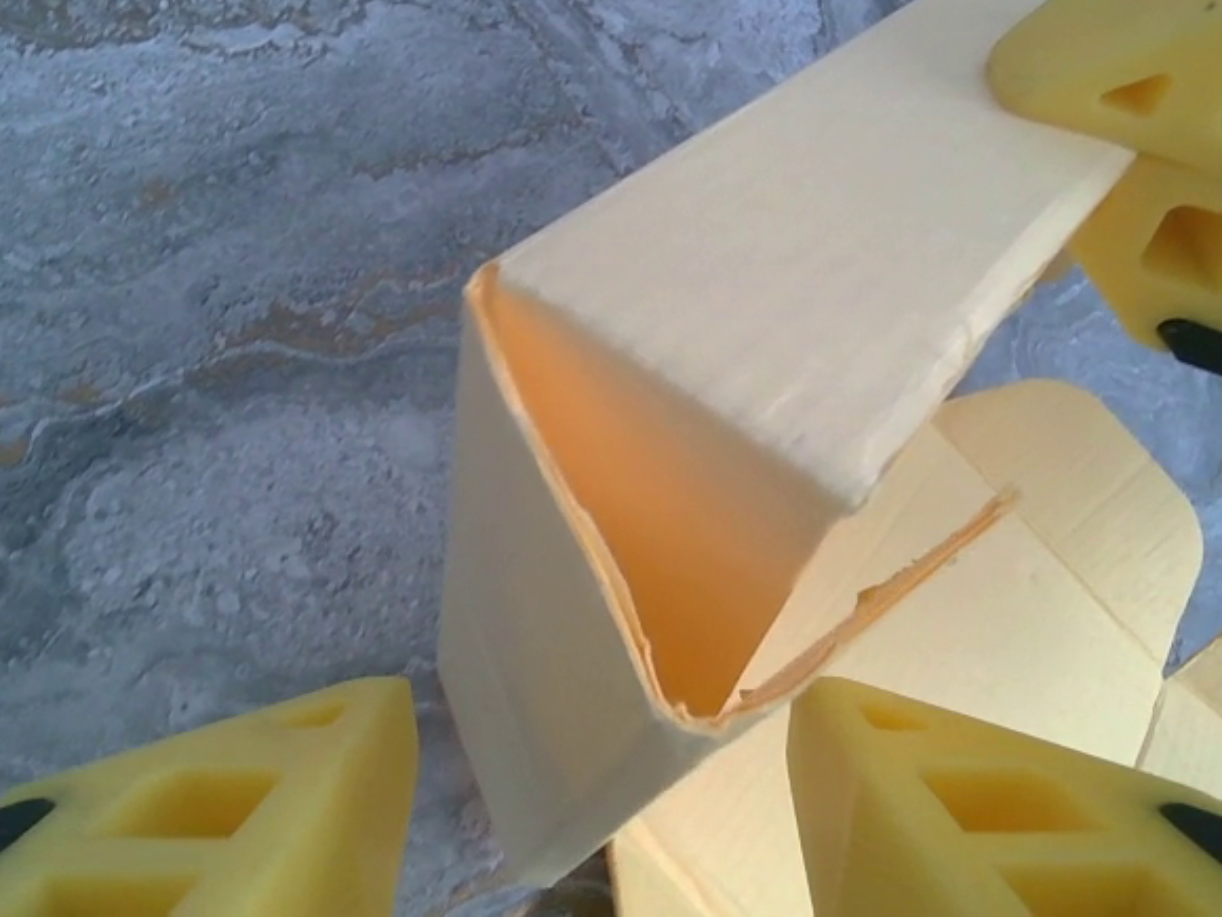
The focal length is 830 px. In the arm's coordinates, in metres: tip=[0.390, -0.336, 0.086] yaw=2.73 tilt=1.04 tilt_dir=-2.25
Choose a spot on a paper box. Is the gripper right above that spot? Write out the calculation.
Paper box: at (749, 327)
Going straight down, the gripper lands at: (601, 723)
Error right in the image ≈ -0.006 m, ignoring height (the point only appears right of the landing spot because of the viewpoint)
Error up in the image ≈ 0.024 m
Image right, in the arm's axes = (cos(yaw), sin(yaw)) = (cos(2.73), sin(2.73)) = (-0.916, 0.400)
Image up, in the arm's axes = (-sin(yaw), cos(yaw)) = (-0.400, -0.916)
Move = error right · image right + error up · image up = -0.006 · (-0.916, 0.400) + 0.024 · (-0.400, -0.916) = (-0.004, -0.024) m
Goal = tip + move = (0.390, -0.336) + (-0.004, -0.024) = (0.386, -0.360) m
Distance to move = √((-0.004)² + (-0.024)²) = 0.024 m
Lined up (within 0.02 m)? 0.024 ≥ 0.02, so no
